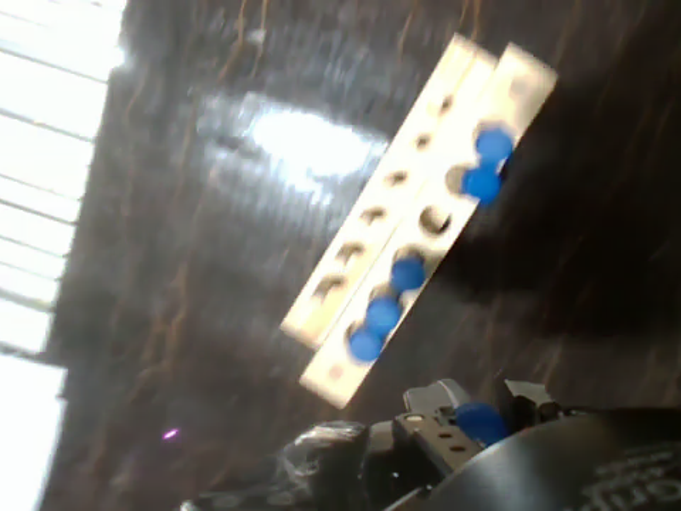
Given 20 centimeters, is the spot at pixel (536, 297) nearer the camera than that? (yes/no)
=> no
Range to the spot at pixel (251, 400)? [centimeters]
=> 51.0 centimeters
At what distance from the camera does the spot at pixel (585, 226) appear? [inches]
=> 18.4 inches
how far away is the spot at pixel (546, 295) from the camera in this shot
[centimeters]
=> 47.8 centimeters
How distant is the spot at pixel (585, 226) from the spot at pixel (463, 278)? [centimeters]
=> 9.6 centimeters
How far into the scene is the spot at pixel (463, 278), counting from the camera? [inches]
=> 18.9 inches
